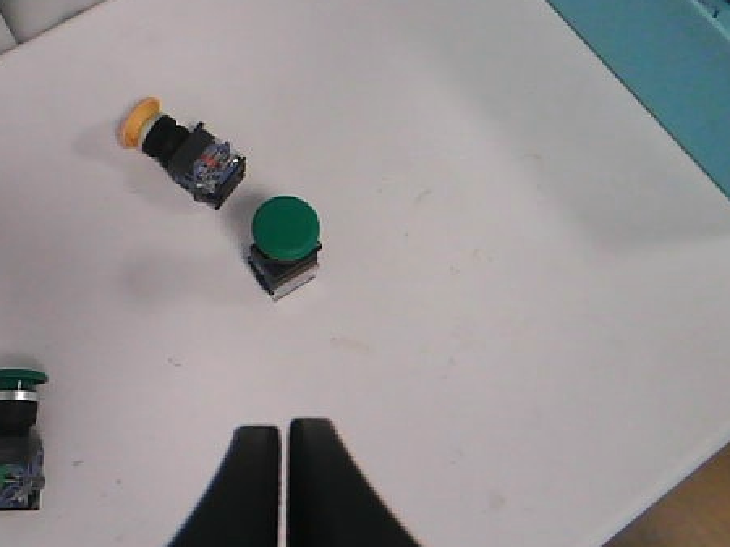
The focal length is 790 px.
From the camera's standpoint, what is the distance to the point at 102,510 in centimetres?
45.2

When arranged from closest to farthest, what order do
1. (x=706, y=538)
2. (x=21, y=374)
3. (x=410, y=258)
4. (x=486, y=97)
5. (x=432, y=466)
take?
1. (x=21, y=374)
2. (x=432, y=466)
3. (x=410, y=258)
4. (x=486, y=97)
5. (x=706, y=538)

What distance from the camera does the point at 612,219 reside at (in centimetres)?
54.8

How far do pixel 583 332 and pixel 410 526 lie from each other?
16.5cm

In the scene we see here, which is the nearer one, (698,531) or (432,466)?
(432,466)

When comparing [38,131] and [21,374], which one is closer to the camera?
[21,374]

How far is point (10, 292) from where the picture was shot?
19.35 inches

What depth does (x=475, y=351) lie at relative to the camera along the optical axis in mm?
508

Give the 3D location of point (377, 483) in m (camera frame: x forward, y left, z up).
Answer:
(0.475, -0.007, -0.124)

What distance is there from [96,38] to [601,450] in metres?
0.438

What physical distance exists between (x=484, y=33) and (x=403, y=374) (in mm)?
264

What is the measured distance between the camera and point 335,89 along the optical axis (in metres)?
0.563

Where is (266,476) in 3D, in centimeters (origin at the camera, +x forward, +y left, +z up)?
(9.8, 1.2, -2.5)

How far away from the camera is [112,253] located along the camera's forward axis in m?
0.506

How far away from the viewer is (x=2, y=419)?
0.433 metres

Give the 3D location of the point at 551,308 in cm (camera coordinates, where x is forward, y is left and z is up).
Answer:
(52.3, -11.9, -2.2)

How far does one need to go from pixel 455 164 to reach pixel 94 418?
289 mm

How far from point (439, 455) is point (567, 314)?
0.125m

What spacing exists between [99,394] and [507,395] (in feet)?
0.822

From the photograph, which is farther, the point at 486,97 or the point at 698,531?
the point at 698,531

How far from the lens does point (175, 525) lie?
45.4cm

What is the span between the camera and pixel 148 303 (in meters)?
0.498

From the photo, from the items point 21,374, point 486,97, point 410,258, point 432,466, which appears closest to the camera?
point 21,374
